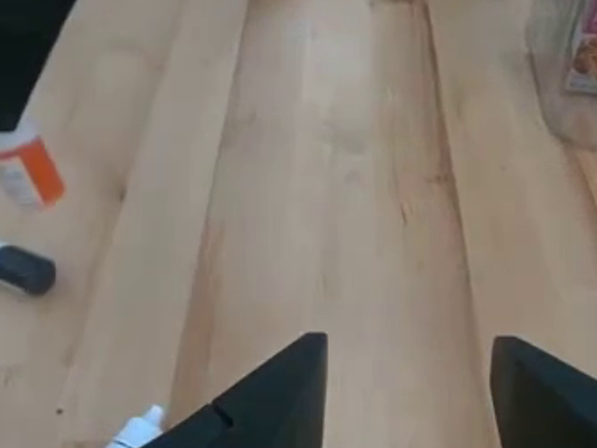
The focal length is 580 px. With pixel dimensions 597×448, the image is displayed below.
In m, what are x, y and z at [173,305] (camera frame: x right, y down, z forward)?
(-0.059, 0.040, 0.287)

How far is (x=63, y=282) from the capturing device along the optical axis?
0.981 ft

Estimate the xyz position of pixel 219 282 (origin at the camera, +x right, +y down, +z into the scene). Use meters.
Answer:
(-0.038, 0.029, 0.294)

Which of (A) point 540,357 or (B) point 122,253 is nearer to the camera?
(A) point 540,357

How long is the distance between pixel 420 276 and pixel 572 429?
22.4 centimetres

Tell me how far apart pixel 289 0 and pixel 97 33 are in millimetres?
141

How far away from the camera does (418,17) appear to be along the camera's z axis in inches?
17.31

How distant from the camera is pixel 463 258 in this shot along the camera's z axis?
0.295m

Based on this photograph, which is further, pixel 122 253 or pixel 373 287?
pixel 122 253

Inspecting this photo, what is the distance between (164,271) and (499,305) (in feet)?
0.550

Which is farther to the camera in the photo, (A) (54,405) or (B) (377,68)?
(B) (377,68)

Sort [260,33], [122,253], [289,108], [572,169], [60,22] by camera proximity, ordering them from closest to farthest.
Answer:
1. [60,22]
2. [122,253]
3. [572,169]
4. [289,108]
5. [260,33]

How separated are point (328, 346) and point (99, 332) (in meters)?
0.107

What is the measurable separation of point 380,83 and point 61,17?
233 millimetres

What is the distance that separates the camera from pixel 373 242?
1.000 ft

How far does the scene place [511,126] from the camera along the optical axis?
0.358 metres

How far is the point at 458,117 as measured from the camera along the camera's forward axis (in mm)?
366

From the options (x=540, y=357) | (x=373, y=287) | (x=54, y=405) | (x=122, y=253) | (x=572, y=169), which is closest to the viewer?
(x=540, y=357)

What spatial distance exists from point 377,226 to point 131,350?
13.7cm

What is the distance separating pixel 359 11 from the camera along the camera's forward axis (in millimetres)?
447

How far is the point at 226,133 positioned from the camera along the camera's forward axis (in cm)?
36.4

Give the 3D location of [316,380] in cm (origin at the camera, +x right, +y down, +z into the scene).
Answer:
(0.3, 2.5, 9.1)

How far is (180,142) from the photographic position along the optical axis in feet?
1.185
